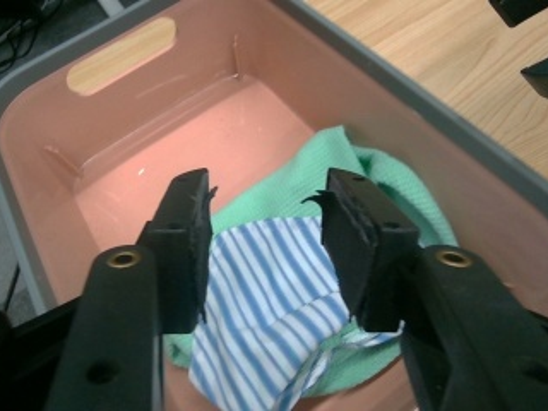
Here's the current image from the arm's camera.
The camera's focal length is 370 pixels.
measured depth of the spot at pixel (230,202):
237 millimeters
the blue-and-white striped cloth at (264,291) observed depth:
198 millimeters
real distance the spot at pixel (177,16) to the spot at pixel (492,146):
204 millimeters
